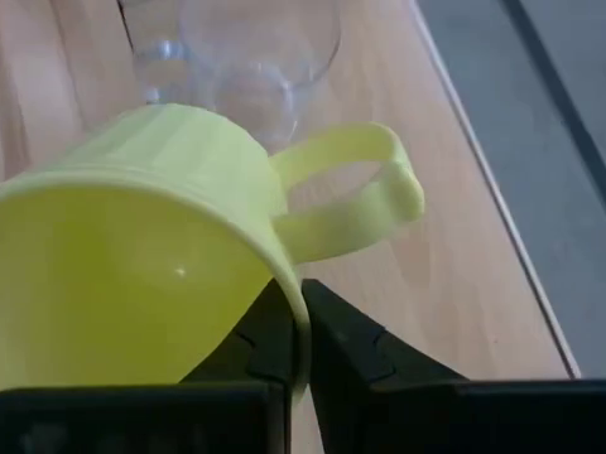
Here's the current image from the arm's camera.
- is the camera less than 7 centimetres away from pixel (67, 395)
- yep
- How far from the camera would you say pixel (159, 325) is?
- approximately 13.7 centimetres
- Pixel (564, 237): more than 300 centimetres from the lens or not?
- nope
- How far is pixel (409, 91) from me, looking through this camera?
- approximately 28.8 centimetres
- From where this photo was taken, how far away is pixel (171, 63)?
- approximately 25.7 centimetres
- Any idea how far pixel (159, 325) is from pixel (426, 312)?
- approximately 17.3 centimetres
